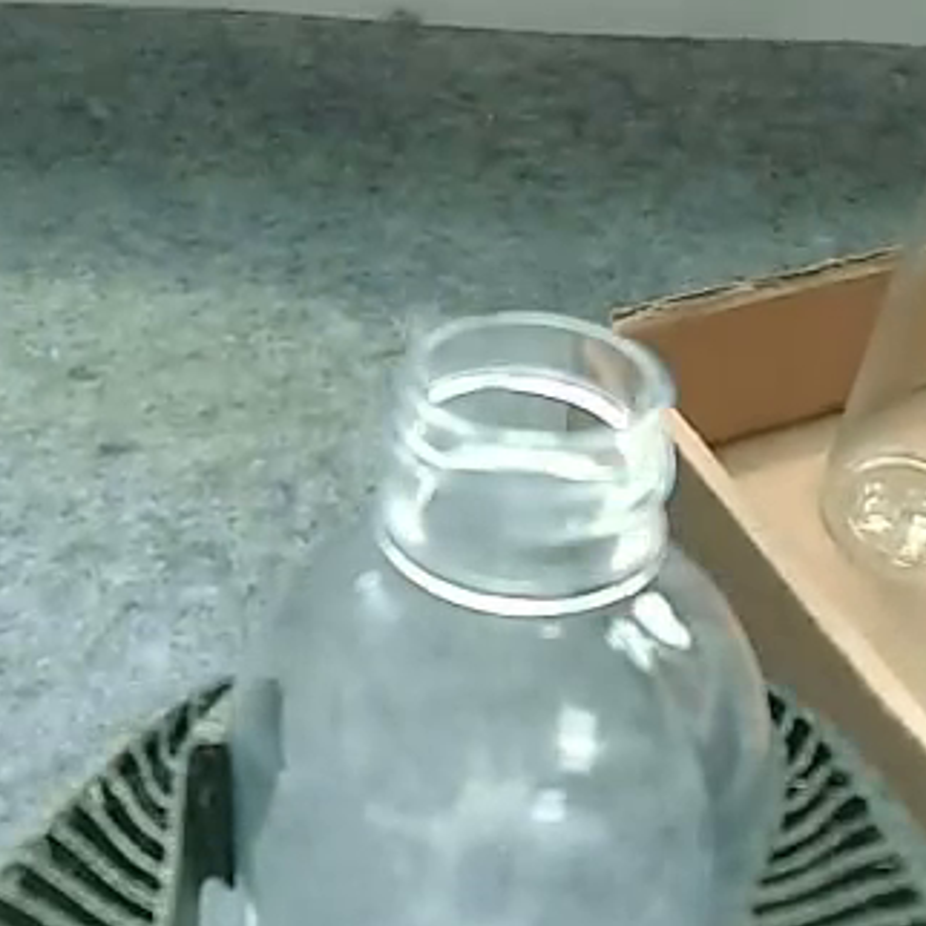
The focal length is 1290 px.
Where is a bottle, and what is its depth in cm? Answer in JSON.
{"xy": [504, 743], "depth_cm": 9.5}
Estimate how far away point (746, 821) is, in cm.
10.0
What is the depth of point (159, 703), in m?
0.238
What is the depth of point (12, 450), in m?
0.284
